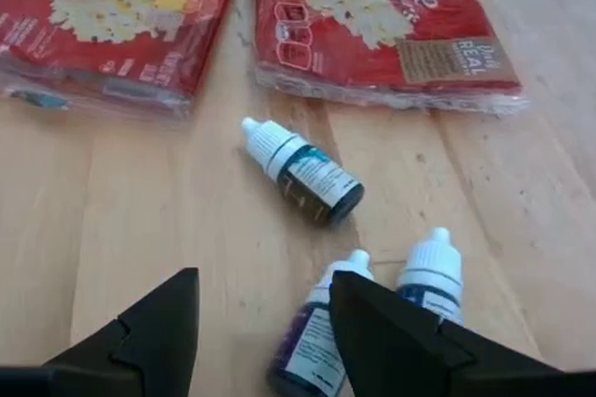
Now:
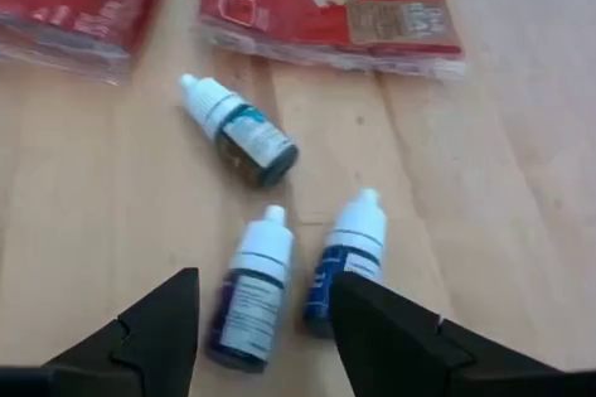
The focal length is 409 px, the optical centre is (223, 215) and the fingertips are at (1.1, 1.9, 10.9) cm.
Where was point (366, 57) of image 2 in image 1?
[421, 95]
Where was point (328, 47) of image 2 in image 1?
[383, 87]
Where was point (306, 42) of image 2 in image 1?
[361, 83]
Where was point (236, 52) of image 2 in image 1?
[293, 95]
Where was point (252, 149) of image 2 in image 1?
[319, 189]
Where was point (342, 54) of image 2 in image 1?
[397, 94]
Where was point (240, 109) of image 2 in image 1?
[304, 149]
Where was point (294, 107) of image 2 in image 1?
[352, 146]
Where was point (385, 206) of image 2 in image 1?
[457, 244]
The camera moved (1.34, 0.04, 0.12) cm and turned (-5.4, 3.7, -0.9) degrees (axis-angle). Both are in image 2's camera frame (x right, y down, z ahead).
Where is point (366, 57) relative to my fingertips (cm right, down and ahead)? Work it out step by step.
Same point in image 1: (421, 95)
Lens distortion: small
Corrected for the turn = (421, 95) rotated by (5.4, -3.7, 0.9) degrees = (397, 59)
Shift in x = 397 - 366 = 31 px
Pixels from centre = 397 - 223 = 174 px
Depth = (focal length × move right - pixels from centre × move ahead) / shift = (409 × 1.34 - 174 × 0.12) / 31 = (548.06 - 20.88) / 31 = 527.18 / 31 = 17.0 cm
Right of the camera = (x - centre x) × depth / focal length = (366 - 223) × 17.0 / 409 = 5.9 cm
Down from the camera = (y - centre y) × depth / focal length = (57 - 215) × 17.0 / 409 = -6.6 cm
From the fingertips = (right, down, depth) - fingertips = (5.9, -6.6, 17.0) - (1.1, 1.9, 10.9) = (4.8, -8.5, 6.1) cm
Between the fingers? no
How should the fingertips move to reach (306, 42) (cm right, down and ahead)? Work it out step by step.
Same point in image 1: (361, 83)
Lens distortion: small
Corrected for the turn = (361, 83) rotated by (5.4, -3.7, 0.9) degrees = (339, 44)
Shift in x = 339 - 306 = 33 px
Pixels from centre = 339 - 223 = 116 px
Depth = (focal length × move right - pixels from centre × move ahead) / shift = (409 × 1.34 - 116 × 0.12) / 33 = (548.06 - 13.92) / 33 = 534.14 / 33 = 16.2 cm
Right of the camera = (x - centre x) × depth / focal length = (306 - 223) × 16.2 / 409 = 3.3 cm
Down from the camera = (y - centre y) × depth / focal length = (42 - 215) × 16.2 / 409 = -6.9 cm
From the fingertips = (right, down, depth) - fingertips = (3.3, -6.9, 16.2) - (1.1, 1.9, 10.9) = (2.2, -8.8, 5.3) cm
Between the fingers? no
